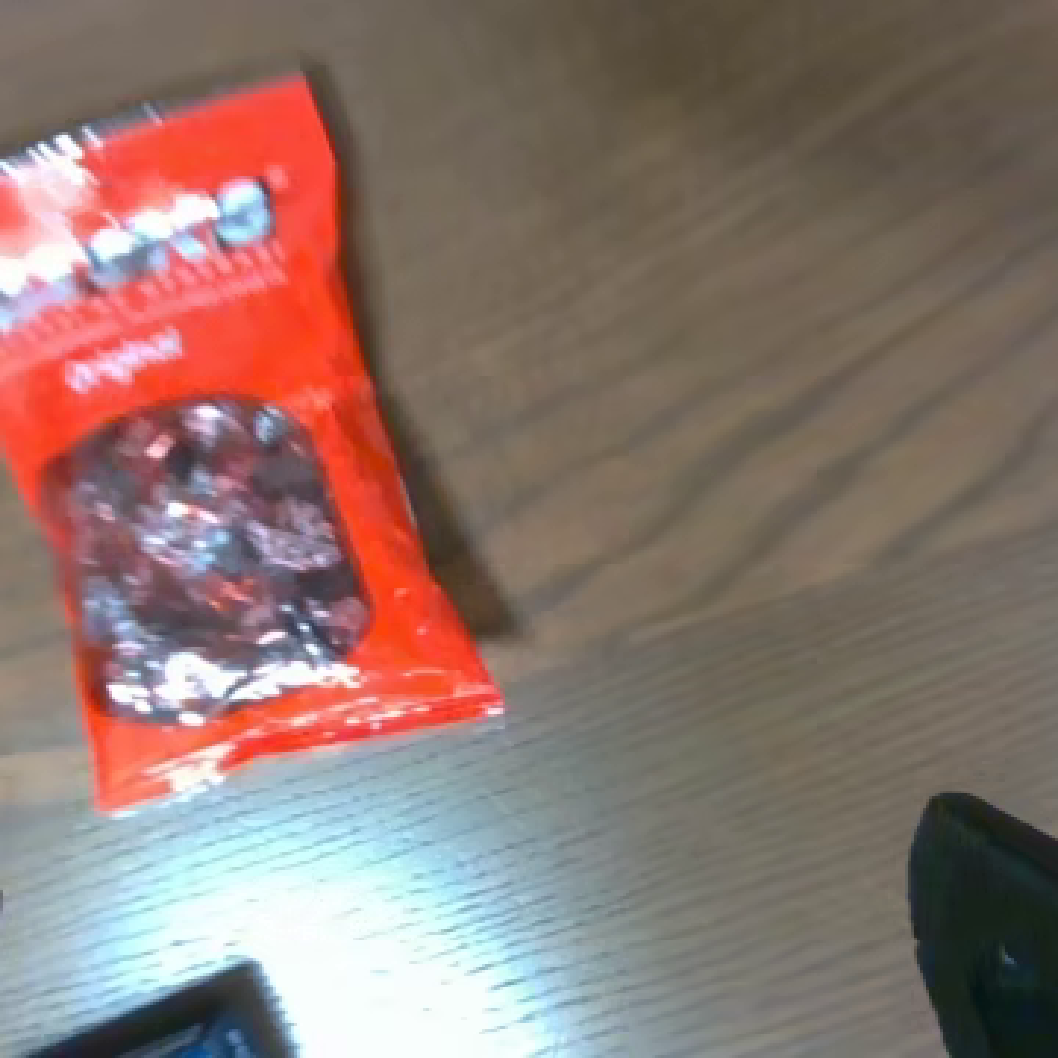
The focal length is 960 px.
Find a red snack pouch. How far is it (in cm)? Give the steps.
Position in the image: (124, 274)
Edges: (82, 131), (275, 754)
Apparent span = sqrt((275 - 82)^2 + (754 - 131)^2) = 652 px
Real span ≈ 16.3 cm
Depth = focal length * real span / apparent span = 960 * 16.3 / 652 = 24.0 cm
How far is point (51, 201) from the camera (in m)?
0.24
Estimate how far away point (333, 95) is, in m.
0.25
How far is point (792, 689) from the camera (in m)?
0.25
